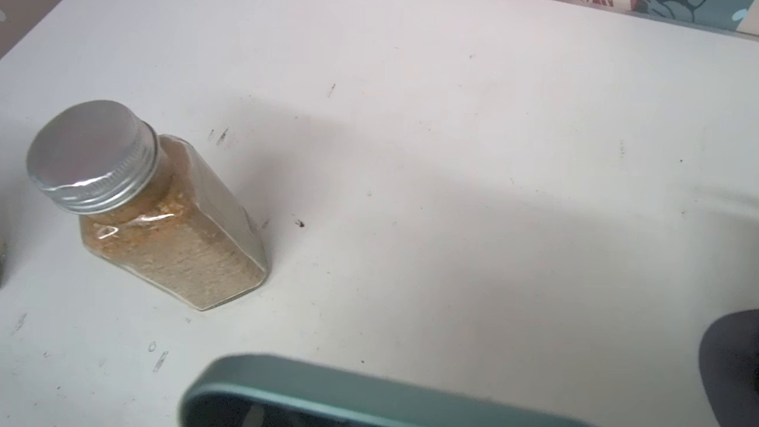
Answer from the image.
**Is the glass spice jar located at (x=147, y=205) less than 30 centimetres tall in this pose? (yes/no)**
Yes.

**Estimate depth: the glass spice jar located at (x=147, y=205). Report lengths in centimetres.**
Looks like 16.4 centimetres.

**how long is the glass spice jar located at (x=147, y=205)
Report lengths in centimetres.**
It measures roughly 11.5 centimetres.

